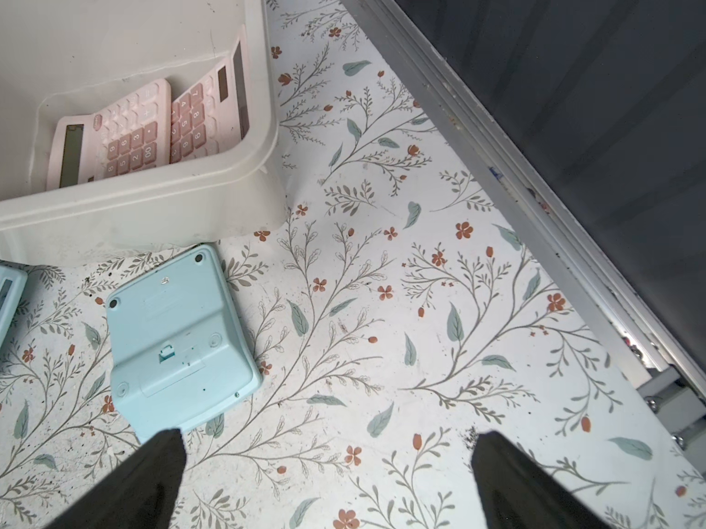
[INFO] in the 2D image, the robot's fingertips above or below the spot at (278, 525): above
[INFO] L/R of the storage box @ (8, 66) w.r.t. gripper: left
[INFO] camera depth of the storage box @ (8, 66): 29.6 cm
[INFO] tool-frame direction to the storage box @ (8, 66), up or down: up
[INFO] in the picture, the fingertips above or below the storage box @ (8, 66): below
